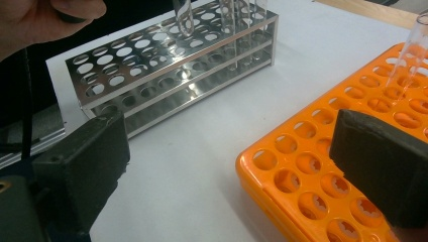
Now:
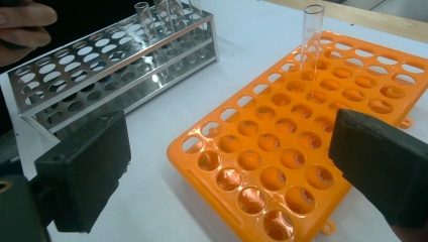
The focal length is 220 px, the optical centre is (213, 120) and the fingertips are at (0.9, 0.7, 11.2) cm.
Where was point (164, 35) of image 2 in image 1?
[224, 34]
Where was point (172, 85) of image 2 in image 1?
[224, 86]
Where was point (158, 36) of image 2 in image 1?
[220, 35]
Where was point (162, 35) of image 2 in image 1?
[223, 34]
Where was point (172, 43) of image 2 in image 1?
[230, 43]
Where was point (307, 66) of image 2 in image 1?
[393, 82]
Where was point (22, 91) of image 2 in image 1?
[81, 82]
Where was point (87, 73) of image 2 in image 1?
[146, 68]
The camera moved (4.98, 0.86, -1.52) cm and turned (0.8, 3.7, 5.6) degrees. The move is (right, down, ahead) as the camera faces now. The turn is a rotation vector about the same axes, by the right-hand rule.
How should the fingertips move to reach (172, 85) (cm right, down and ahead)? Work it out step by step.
In image 1: (224, 86)
Lens distortion: small
With the camera's turn undone = (224, 86) rotated by (-0.8, -3.7, -5.6) degrees = (207, 89)
Disparity in x = 207 - 172 = 35 px
Pixels from centre = 207 - 213 = -6 px
Depth = (focal length * move right - pixels from centre * move ahead) / disparity = (220 * 4.98 - (-6) * (-1.52)) / 35 = (1095.6 - 9.12) / 35 = 1086.48 / 35 = 31.0 cm
Right of the camera = (x - centre x) * depth / focal length = (172 - 213) * 31.0 / 220 = -5.8 cm
Down from the camera = (y - centre y) * depth / focal length = (85 - 120) * 31.0 / 220 = -4.9 cm
Offset = (right, down, depth) - fingertips = (-5.8, -4.9, 31.0) - (0.9, 0.7, 11.2) = (-6.7, -5.6, 19.8) cm
Would the fingertips close on that exact spot? no
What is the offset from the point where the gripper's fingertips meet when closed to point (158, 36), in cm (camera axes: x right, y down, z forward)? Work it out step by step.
In image 1: (220, 35)
Lens distortion: small
With the camera's turn undone = (220, 35) rotated by (-0.8, -3.7, -5.6) degrees = (198, 39)
Disparity in x = 198 - 158 = 40 px
Pixels from centre = 198 - 213 = -15 px
Depth = (focal length * move right - pixels from centre * move ahead) / disparity = (220 * 4.98 - (-15) * (-1.52)) / 40 = (1095.6 - 22.8) / 40 = 1072.8 / 40 = 26.8 cm
Right of the camera = (x - centre x) * depth / focal length = (158 - 213) * 26.8 / 220 = -6.7 cm
Down from the camera = (y - centre y) * depth / focal length = (36 - 120) * 26.8 / 220 = -10.2 cm
Offset = (right, down, depth) - fingertips = (-6.7, -10.2, 26.8) - (0.9, 0.7, 11.2) = (-7.6, -10.9, 15.6) cm
Would the fingertips close on that exact spot? no
